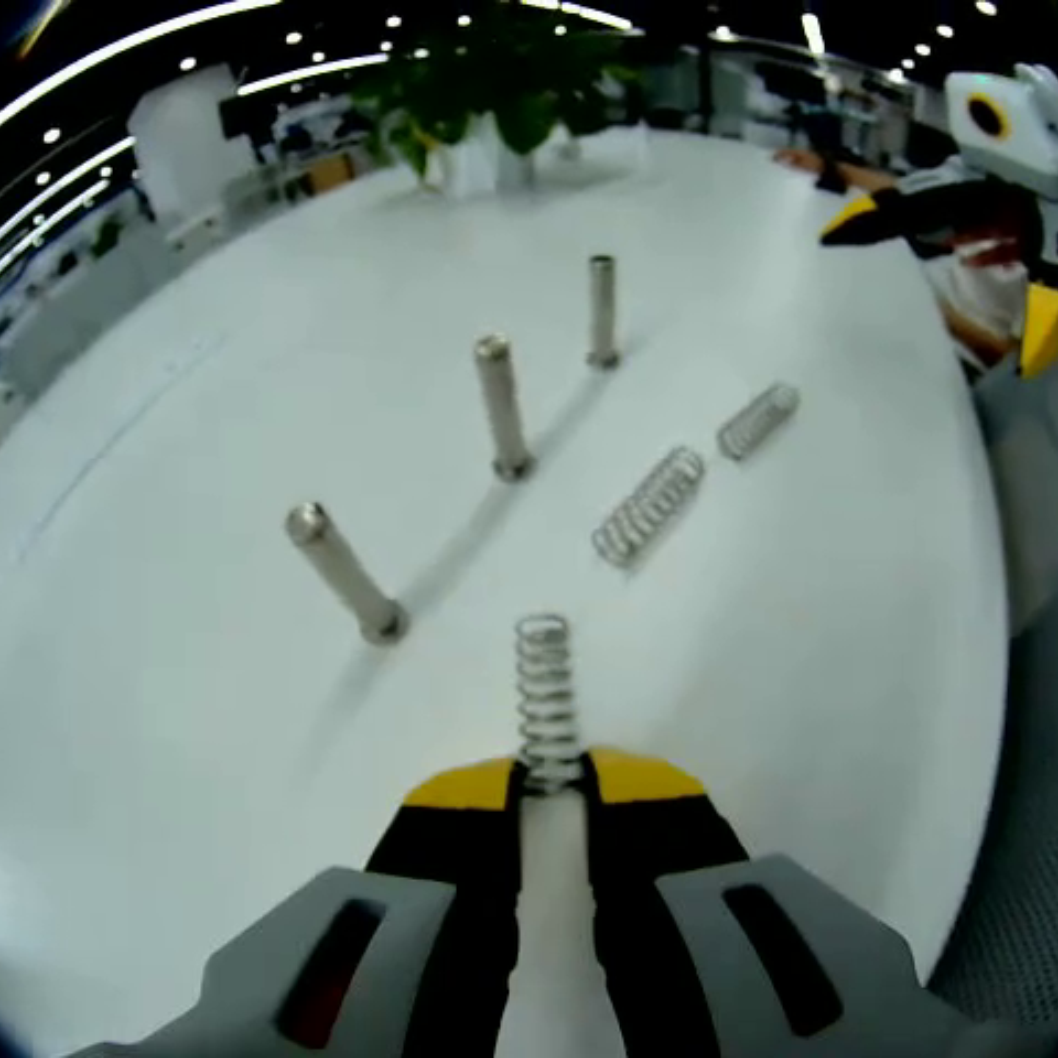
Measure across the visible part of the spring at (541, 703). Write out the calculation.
Real span ≈ 1.6 cm
Edge pixels: (519, 704), (575, 703)
Apparent span = √((575 − 519)² + (704 − 703)²) = 56 px
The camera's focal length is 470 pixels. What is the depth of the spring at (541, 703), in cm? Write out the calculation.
Distance from the camera = focal length × real span ÷ apparent span = 470 × 1.6 ÷ 56 = 13.4 cm
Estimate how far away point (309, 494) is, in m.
0.19
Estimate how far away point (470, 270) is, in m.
0.32
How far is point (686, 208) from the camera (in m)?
0.42
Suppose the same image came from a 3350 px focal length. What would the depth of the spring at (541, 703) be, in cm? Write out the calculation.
Distance from the camera = focal length × real span ÷ apparent span = 3350 × 1.6 ÷ 56 = 95.7 cm
